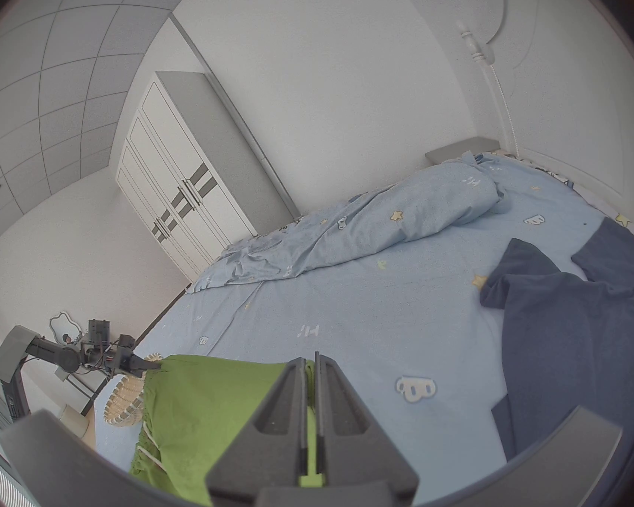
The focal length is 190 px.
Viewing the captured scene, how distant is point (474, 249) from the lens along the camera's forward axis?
0.33 m

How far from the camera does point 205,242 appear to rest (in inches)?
62.84

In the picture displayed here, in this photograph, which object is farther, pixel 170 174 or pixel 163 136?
pixel 170 174

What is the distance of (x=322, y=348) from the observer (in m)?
0.32

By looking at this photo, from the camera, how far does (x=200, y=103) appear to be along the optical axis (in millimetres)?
1097

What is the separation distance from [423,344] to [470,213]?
328 millimetres

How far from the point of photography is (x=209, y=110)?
3.800 feet

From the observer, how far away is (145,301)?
1987mm

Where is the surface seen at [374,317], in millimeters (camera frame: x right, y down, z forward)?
(104, 113, 330)

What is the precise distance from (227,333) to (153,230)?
2.15 meters

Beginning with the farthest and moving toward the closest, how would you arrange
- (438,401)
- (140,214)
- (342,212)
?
(140,214)
(342,212)
(438,401)

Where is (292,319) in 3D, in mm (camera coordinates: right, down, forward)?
(-57, 153, 432)

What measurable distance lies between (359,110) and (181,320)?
1.64 meters

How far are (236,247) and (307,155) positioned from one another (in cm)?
88.2

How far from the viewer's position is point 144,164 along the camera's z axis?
1.27 m

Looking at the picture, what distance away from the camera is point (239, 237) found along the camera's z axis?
1440 millimetres

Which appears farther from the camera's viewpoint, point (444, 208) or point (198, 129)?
point (198, 129)

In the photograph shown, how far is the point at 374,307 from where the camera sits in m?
0.35

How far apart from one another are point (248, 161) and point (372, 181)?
39.11 inches

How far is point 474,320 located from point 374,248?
30.0 cm

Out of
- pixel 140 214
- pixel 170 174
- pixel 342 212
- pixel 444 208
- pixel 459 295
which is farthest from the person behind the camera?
pixel 140 214

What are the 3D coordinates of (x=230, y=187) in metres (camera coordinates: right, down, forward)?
(-0.591, -0.458, 1.223)

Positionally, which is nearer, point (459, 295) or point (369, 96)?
point (459, 295)
